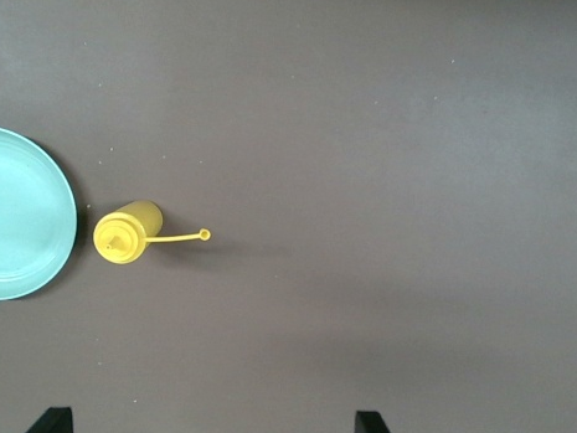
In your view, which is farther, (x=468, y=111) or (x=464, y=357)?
(x=464, y=357)

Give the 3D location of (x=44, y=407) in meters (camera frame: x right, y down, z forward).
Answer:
(-0.311, 0.243, 0.573)

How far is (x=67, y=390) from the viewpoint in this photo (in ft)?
1.883

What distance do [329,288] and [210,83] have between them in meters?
0.284

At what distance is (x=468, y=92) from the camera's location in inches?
23.49

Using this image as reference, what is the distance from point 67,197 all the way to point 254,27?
0.940 feet

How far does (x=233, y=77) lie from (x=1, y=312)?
396mm

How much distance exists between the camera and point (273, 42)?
0.556m

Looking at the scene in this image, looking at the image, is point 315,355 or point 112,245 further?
point 315,355

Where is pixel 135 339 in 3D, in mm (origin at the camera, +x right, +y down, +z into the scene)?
(-190, 153, 578)

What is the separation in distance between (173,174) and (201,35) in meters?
0.159

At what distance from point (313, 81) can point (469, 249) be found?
0.943 ft

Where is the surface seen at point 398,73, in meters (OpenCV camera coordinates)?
(0.127, -0.165, 0.581)

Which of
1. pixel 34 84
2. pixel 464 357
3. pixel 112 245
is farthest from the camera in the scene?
pixel 464 357

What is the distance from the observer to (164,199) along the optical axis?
1.839 ft

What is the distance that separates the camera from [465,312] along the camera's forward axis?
2.082 ft

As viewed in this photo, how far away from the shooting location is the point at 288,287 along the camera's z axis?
1.955 feet

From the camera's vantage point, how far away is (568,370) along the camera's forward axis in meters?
0.667

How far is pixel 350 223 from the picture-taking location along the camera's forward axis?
0.596m

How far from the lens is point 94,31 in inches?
20.72

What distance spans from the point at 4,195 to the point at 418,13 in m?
0.521

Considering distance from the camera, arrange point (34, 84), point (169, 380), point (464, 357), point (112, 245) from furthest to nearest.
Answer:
point (464, 357) → point (169, 380) → point (34, 84) → point (112, 245)

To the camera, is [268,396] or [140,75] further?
[268,396]
